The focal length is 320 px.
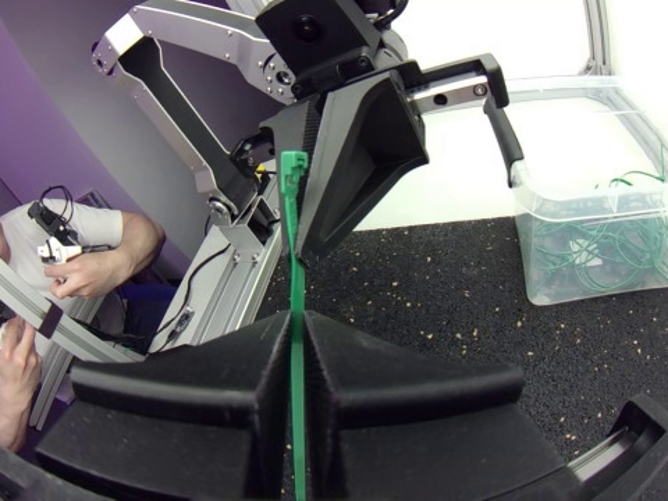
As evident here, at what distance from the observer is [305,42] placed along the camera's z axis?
139 mm

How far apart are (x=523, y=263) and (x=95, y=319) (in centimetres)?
83.8

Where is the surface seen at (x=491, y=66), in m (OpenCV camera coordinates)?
(0.070, -0.077, 0.107)

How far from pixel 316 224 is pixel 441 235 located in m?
0.34

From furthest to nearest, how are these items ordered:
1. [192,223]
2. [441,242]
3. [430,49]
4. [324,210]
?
[192,223]
[430,49]
[441,242]
[324,210]

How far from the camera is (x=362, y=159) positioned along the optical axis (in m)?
0.14

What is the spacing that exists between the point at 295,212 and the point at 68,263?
0.51 metres

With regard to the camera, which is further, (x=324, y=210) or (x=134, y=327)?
(x=134, y=327)

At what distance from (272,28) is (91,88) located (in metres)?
1.41

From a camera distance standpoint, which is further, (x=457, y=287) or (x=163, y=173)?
(x=163, y=173)

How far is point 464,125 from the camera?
1.836 feet

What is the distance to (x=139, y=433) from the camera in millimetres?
32

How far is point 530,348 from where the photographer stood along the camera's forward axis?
0.27 meters

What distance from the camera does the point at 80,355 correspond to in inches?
8.62

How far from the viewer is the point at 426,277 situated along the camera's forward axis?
14.77 inches

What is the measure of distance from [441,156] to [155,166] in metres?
1.32

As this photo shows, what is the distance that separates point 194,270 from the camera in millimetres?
574

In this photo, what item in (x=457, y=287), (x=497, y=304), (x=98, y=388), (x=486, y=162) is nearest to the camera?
(x=98, y=388)

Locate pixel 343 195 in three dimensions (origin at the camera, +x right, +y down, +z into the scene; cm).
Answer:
(0.4, -2.2, 12.6)

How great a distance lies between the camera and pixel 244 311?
420 millimetres

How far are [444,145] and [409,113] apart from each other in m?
0.47

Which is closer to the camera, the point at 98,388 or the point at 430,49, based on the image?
the point at 98,388

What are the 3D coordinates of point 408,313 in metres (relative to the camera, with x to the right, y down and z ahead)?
(0.086, 0.073, 0.353)
